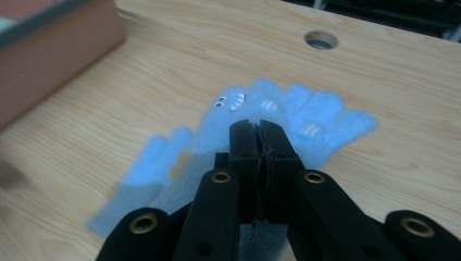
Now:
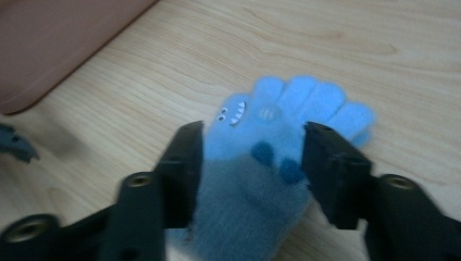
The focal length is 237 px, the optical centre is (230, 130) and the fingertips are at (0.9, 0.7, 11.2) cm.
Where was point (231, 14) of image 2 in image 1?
[158, 73]
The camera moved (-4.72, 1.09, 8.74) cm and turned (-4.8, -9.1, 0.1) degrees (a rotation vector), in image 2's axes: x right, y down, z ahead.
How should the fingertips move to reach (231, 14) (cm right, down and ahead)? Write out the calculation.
Match in image 1: (158, 73)
Lens distortion: small
Corrected for the turn = (158, 73) rotated by (4.8, 9.1, -0.1) degrees = (196, 54)
Parallax in y = 54 − 14 = 40 px
Pixels from centre = 54 − 130 = -76 px
Depth = (focal length × move down − pixels from centre × move ahead) / parallax = (237 × 1.09 − (-76) × 8.74) / 40 = (258.33 − (-664.24)) / 40 = 922.57 / 40 = 23.1 cm
Right of the camera = (x − centre x) × depth / focal length = (231 − 230) × 23.1 / 237 = 0.1 cm
Down from the camera = (y − centre y) × depth / focal length = (14 − 130) × 23.1 / 237 = -11.3 cm
From the fingertips = (right, down, depth) − fingertips = (0.1, -11.3, 23.1) − (0.9, 0.7, 11.2) = (-0.8, -12.0, 11.9) cm
Would closing now pinch that exact spot? no
